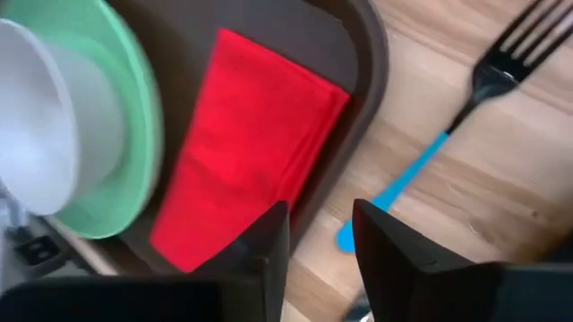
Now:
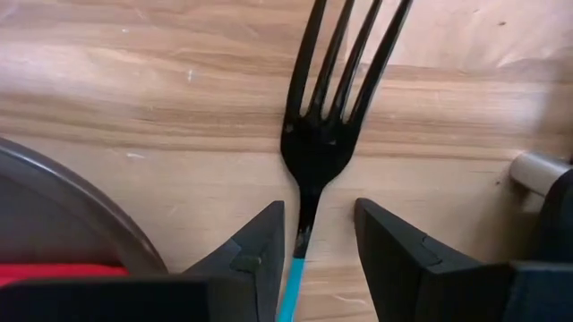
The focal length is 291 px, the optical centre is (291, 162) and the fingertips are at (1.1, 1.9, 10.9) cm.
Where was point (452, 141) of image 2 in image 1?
out of view
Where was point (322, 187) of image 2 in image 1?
[483, 98]
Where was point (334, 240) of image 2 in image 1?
[471, 142]
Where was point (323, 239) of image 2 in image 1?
[465, 138]
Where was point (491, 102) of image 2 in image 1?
out of view
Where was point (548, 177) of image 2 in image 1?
out of view
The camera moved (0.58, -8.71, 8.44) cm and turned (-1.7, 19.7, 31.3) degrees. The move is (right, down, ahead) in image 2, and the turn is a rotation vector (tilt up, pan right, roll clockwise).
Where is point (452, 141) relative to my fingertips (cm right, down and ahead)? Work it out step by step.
In image 1: out of view, so can't triangulate
Depth: about 10.2 cm
Right of the camera = (x - centre x) * depth / focal length = (452 - 291) * 10.2 / 291 = 5.6 cm
Down from the camera = (y - centre y) * depth / focal length = (141 - 162) * 10.2 / 291 = -0.7 cm
From the fingertips = (right, down, depth) - fingertips = (5.6, -0.7, 10.2) - (1.1, 1.9, 10.9) = (4.5, -2.6, -0.7) cm
Between the fingers? no
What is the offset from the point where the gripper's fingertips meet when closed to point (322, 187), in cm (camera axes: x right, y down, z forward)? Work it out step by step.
In image 1: (483, 98)
Lens distortion: small
Corrected for the turn = (483, 98) rotated by (1.7, -19.7, -31.3) degrees = (314, 42)
Disparity in y = 42 - 187 = -145 px
Pixels from centre = 42 - 162 = -120 px
Depth = (focal length * move down - pixels from centre * move ahead) / disparity = (291 * (-8.71) - (-120) * 8.44) / (-145) = (-2534.61 - (-1012.8)) / (-145) = -1521.81 / (-145) = 10.5 cm
Right of the camera = (x - centre x) * depth / focal length = (322 - 291) * 10.5 / 291 = 1.1 cm
Down from the camera = (y - centre y) * depth / focal length = (187 - 162) * 10.5 / 291 = 0.9 cm
From the fingertips = (right, down, depth) - fingertips = (1.1, 0.9, 10.5) - (1.1, 1.9, 10.9) = (0.0, -1.0, -0.4) cm
Between the fingers? maybe
